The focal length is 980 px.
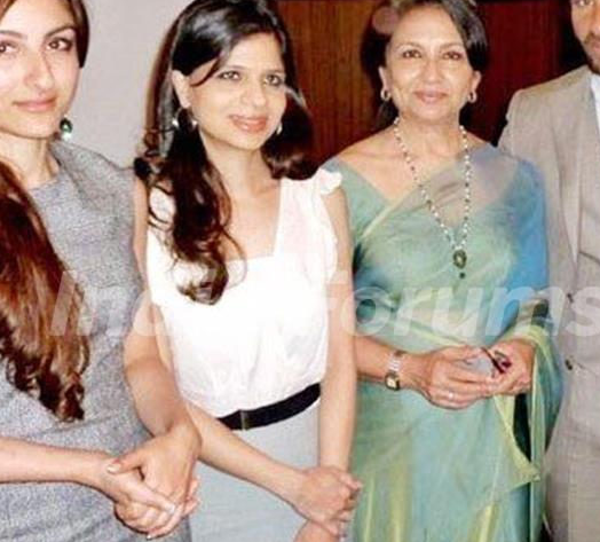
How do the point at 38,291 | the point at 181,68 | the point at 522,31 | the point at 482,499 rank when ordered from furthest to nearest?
the point at 522,31, the point at 482,499, the point at 181,68, the point at 38,291

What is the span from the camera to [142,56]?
267cm

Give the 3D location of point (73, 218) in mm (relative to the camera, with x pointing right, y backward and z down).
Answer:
(-298, -1306, -70)

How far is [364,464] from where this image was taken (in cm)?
194

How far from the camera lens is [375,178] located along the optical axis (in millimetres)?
1935

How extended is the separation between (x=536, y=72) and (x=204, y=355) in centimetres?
281

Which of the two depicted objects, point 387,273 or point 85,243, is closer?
point 85,243

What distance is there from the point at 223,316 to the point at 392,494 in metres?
0.60

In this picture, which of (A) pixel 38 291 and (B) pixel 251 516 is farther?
(B) pixel 251 516

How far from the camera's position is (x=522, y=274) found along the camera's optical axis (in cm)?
192

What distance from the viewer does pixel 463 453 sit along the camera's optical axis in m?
1.91

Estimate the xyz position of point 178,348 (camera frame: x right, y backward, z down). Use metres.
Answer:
(-0.20, -1.58, 0.12)

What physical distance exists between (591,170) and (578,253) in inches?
6.5

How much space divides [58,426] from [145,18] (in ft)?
5.45

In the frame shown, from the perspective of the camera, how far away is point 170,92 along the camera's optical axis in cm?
164

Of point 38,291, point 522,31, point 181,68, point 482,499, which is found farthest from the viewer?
point 522,31

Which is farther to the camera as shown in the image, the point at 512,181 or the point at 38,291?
the point at 512,181

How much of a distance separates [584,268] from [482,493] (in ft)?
1.58

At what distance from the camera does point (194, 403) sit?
161 centimetres

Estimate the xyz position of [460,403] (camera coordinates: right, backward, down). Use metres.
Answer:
(0.30, -1.85, 0.25)

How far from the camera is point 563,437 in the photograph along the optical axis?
1995 millimetres

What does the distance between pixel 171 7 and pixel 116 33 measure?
21cm

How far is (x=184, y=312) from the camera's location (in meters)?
1.57
